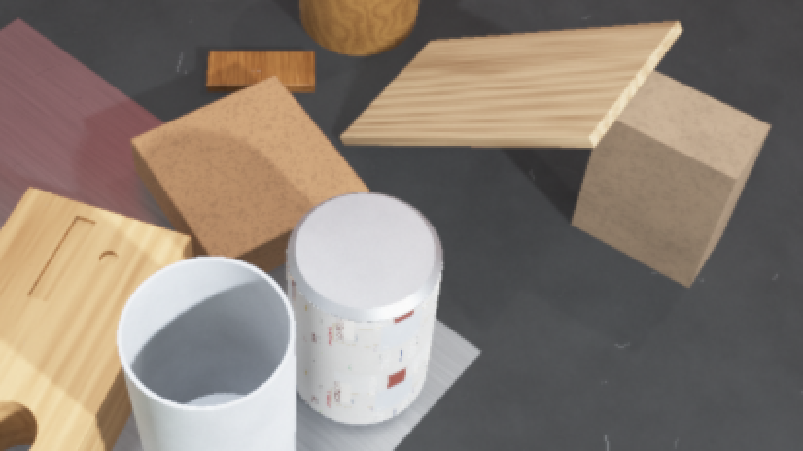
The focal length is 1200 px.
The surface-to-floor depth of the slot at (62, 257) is 3 millimetres.
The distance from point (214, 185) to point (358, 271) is 157 millimetres.
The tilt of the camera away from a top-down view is 36°.
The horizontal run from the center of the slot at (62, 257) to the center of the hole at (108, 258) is 24 millimetres.
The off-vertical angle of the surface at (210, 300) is 0°.
